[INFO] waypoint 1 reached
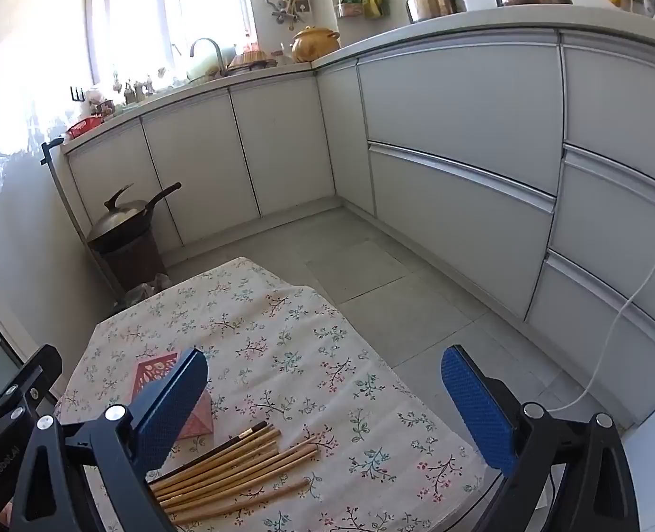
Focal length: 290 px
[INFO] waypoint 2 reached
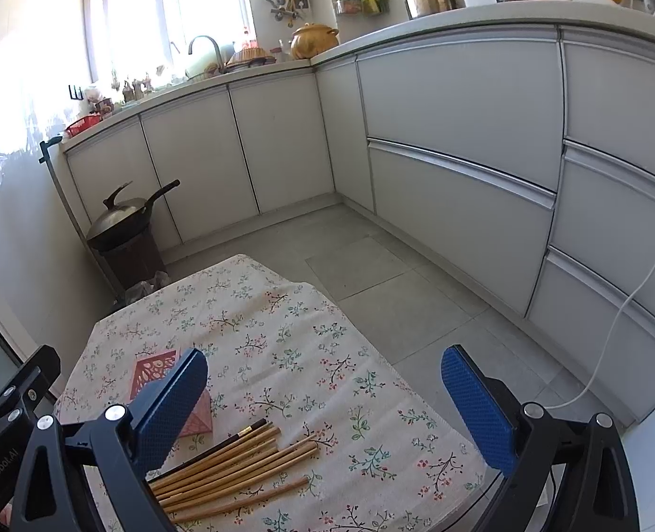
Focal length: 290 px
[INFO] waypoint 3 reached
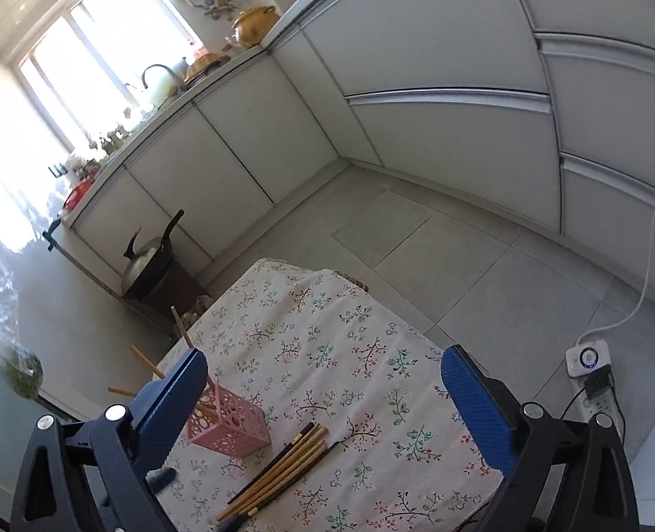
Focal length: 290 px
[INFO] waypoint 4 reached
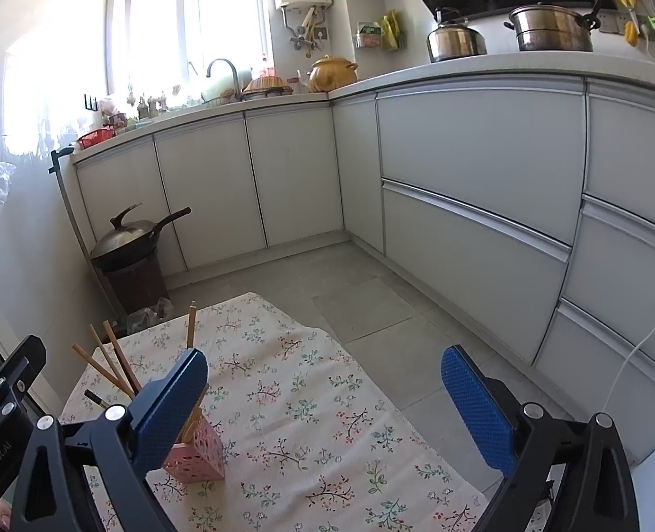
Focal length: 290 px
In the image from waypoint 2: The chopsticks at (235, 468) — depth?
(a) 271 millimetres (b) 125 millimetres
(a)
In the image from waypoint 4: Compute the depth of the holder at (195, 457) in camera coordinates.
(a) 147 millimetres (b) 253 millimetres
(b)
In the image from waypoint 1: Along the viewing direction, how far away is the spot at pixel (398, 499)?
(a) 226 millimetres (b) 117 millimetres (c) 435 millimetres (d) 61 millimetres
(a)
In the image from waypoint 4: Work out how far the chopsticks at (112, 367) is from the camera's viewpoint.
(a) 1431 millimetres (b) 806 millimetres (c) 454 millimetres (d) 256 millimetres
(d)
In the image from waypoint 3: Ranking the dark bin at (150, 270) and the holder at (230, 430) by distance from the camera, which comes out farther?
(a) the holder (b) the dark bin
(b)
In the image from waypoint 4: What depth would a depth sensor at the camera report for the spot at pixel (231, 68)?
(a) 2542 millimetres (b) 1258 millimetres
(b)
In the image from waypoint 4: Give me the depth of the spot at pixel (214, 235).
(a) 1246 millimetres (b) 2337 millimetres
(a)
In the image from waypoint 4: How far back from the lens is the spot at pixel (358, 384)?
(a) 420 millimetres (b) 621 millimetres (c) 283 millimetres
(a)
